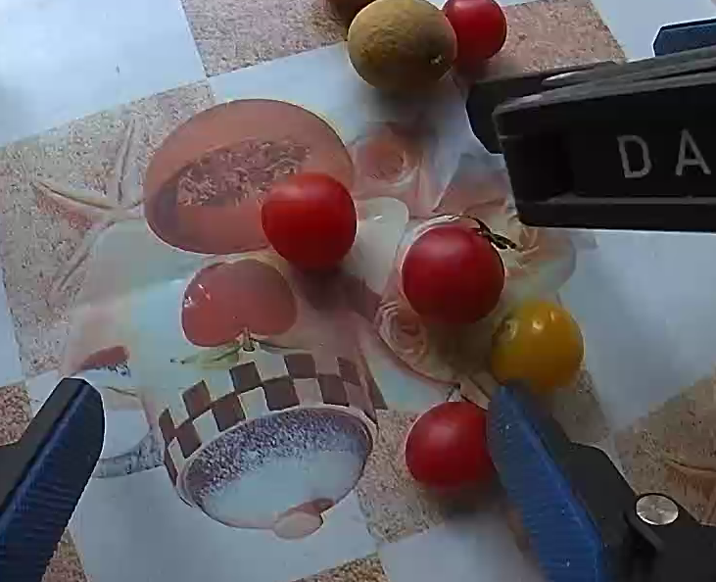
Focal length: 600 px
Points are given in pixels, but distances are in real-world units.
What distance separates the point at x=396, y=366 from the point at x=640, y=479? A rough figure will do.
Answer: 7 centimetres
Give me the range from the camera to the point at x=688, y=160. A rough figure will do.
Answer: 7 centimetres
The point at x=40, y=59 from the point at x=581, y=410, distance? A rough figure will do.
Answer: 18 centimetres
